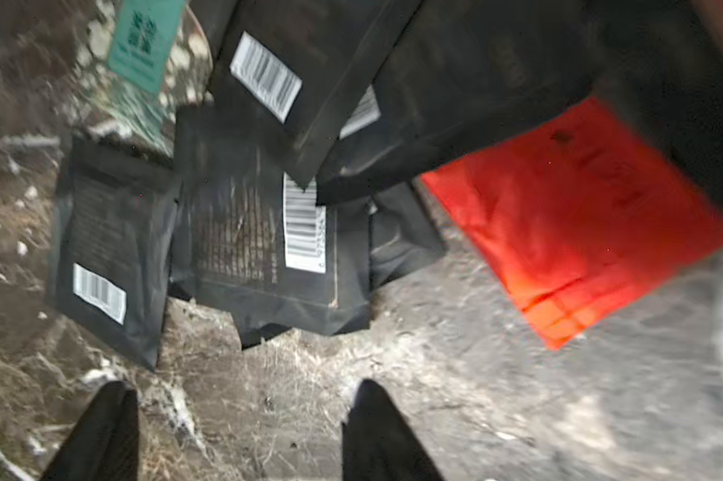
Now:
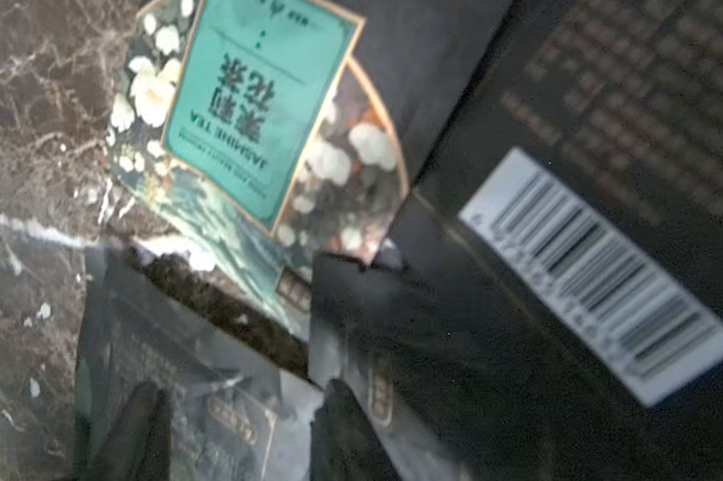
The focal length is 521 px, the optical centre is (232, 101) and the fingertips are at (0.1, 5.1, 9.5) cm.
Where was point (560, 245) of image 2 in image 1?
[259, 70]
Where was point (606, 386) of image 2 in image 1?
[272, 119]
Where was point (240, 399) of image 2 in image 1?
[141, 191]
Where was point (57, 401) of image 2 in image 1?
[37, 250]
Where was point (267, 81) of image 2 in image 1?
[153, 22]
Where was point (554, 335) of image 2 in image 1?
[258, 107]
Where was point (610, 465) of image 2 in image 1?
[275, 151]
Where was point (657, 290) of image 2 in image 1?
[283, 75]
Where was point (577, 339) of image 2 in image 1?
[264, 105]
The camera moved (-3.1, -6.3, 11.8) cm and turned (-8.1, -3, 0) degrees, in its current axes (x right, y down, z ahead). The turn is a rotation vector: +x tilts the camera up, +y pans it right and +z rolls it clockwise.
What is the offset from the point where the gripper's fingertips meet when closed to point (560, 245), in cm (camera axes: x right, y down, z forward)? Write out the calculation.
In image 1: (259, 70)
Lens distortion: small
Corrected for the turn = (259, 70) rotated by (8.1, 3, 0) degrees = (287, -5)
Disparity in x = 287 - 560 = -273 px
Pixels from centre = 287 - 232 = 55 px
Depth = (focal length * move right - pixels from centre * move ahead) / disparity = (521 * (-3.1) - 55 * 11.8) / (-273) = (-1615.1 - 649) / (-273) = -2264.1 / (-273) = 8.3 cm
Right of the camera = (x - centre x) * depth / focal length = (560 - 232) * 8.3 / 521 = 5.2 cm
Down from the camera = (y - centre y) * depth / focal length = (245 - 101) * 8.3 / 521 = 2.3 cm
Offset = (right, down, depth) - fingertips = (5.2, 2.3, 8.3) - (0.1, 5.1, 9.5) = (5.1, -2.8, -1.2) cm
Would the fingertips close on that exact spot? no
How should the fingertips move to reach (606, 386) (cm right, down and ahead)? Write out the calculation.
In image 1: (272, 119)
Lens distortion: small
Corrected for the turn = (272, 119) rotated by (8.1, 3, 0) degrees = (300, 45)
Disparity in y = 45 - 386 = -341 px
Pixels from centre = 45 - 101 = -56 px
Depth = (focal length * move down - pixels from centre * move ahead) / disparity = (521 * (-6.3) - (-56) * 11.8) / (-341) = (-3282.3 - (-660.8)) / (-341) = -2621.5 / (-341) = 7.7 cm
Right of the camera ≈ 5.5 cm
Down from the camera ≈ 3.9 cm
Offset = (right, down, depth) - fingertips = (5.5, 3.9, 7.7) - (0.1, 5.1, 9.5) = (5.4, -1.2, -1.8) cm
Would the fingertips close on that exact spot? no
